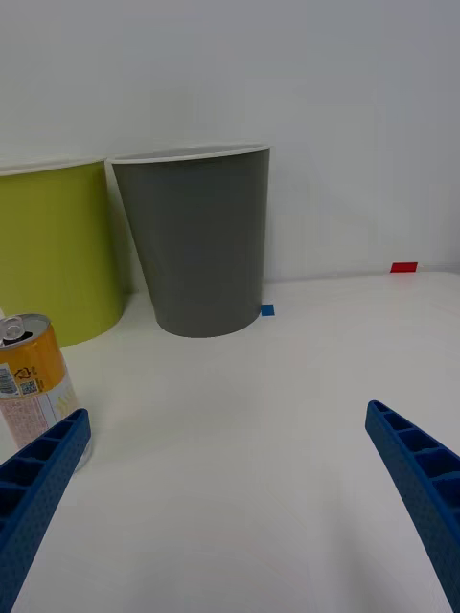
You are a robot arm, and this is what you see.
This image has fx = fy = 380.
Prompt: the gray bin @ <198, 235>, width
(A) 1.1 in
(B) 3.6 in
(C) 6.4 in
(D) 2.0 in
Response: (C) 6.4 in

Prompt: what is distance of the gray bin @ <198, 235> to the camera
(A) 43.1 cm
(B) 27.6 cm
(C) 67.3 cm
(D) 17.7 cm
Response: (A) 43.1 cm

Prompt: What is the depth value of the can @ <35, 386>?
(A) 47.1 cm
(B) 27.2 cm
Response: (B) 27.2 cm

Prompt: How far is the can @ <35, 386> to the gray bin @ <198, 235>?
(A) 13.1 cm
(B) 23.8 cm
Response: (B) 23.8 cm

